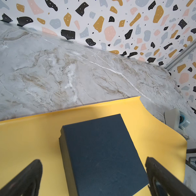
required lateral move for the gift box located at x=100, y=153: right
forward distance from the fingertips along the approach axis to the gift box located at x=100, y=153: 6.5 cm
